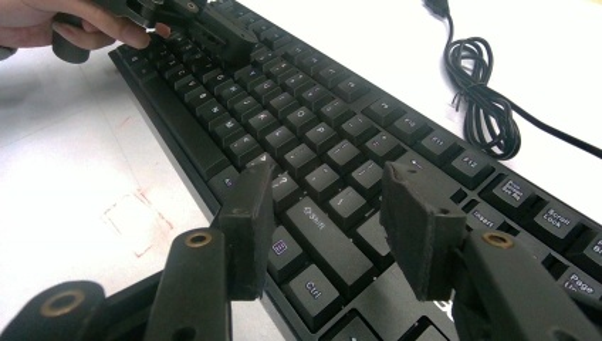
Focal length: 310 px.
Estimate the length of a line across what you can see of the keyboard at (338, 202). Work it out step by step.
Real size ≈ 13.7 cm
Edges: (269, 311), (403, 101)
Size in pixels = √((403 - 269)² + (311 - 101)²) = 249 px
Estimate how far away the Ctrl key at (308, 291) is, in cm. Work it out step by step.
Real size ≈ 2.0 cm
Edges: (297, 276), (329, 317)
Size in pixels = √((329 - 297)² + (317 - 276)²) = 52 px
Distance = focal length · real size / size in pixels = 310 · 2.0 / 52 = 11.9 cm
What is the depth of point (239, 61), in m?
0.23
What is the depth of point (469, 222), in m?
0.13
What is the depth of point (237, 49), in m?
0.22
